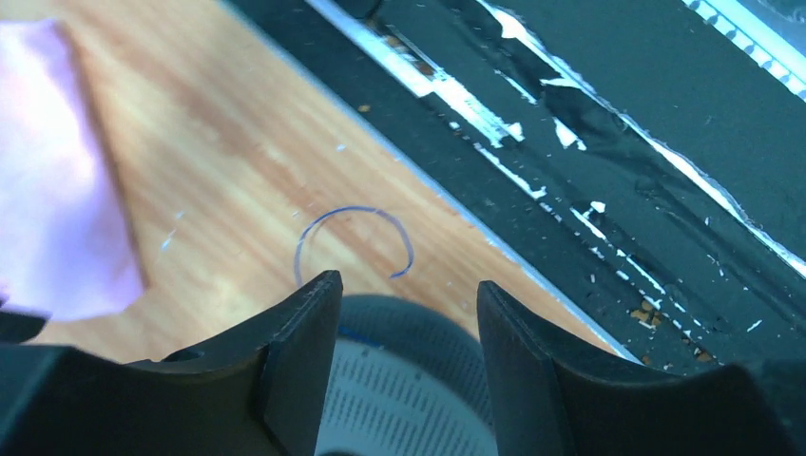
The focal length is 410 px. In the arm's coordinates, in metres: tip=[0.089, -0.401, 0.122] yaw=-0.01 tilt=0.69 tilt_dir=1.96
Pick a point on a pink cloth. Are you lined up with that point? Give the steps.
Pink cloth: at (71, 279)
Where the gripper would land if lowered vertically: (466, 221)
Offset right in the picture ≈ -0.303 m
Offset up in the picture ≈ -0.065 m
Picture right, in the arm's axes = (cos(yaw), sin(yaw)) = (cos(-0.01), sin(-0.01)) = (1.000, -0.010)
Picture up, in the arm's axes = (-sin(yaw), cos(yaw)) = (0.010, 1.000)
Move = offset right × picture right + offset up × picture up = -0.303 × (1.000, -0.010) + (-0.065) × (0.010, 1.000) = (-0.304, -0.062) m
Goal = tip + move = (0.089, -0.401) + (-0.304, -0.062) = (-0.215, -0.463) m
Distance to move = √((-0.304)² + (-0.062)²) = 0.310 m
Lined up (within 0.02 m)? 0.310 ≥ 0.02, so no
